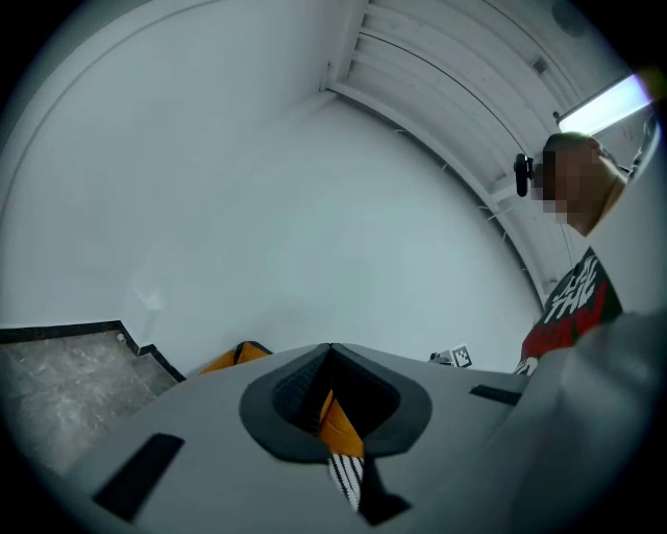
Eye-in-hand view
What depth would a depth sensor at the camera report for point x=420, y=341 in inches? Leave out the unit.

39

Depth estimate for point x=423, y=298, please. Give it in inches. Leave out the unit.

42

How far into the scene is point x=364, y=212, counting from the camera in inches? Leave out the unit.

43

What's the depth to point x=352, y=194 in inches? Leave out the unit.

43

